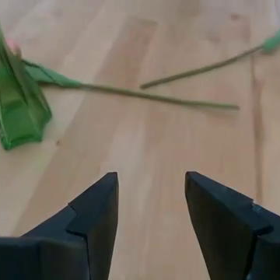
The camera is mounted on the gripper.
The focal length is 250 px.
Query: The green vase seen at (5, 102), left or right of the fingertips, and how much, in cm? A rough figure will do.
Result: 11 centimetres to the left to line up with the green vase seen at (5, 102).
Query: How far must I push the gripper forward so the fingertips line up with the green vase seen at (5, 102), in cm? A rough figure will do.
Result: 11 centimetres from the fingertips.
